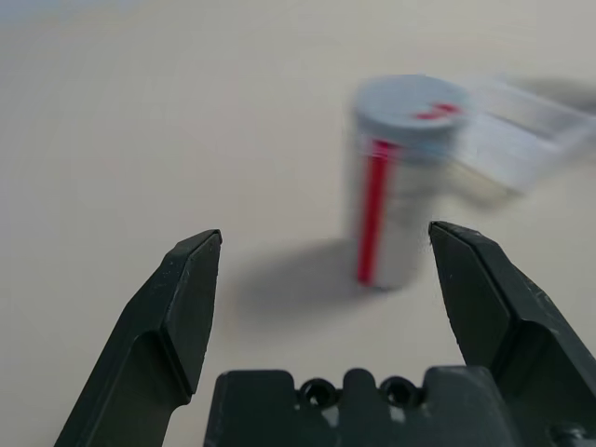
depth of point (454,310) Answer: 10.5 centimetres.
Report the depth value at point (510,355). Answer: 8.1 centimetres.
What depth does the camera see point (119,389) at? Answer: 6.8 centimetres.
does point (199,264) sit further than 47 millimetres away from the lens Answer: Yes.
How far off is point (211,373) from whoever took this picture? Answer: 19.5 centimetres.
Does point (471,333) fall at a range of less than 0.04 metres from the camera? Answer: No.
